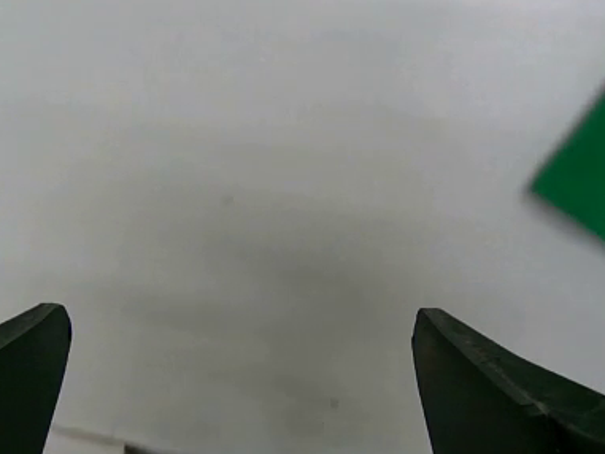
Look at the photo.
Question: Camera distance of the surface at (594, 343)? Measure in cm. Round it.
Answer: 26 cm from the camera.

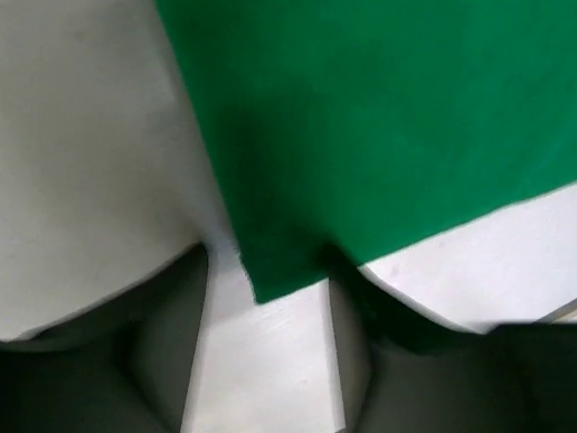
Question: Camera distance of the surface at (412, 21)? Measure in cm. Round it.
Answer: 11 cm from the camera.

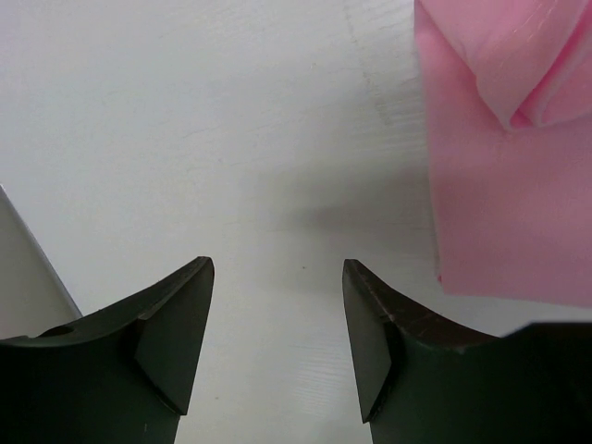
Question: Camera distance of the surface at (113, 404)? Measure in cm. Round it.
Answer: 7 cm from the camera.

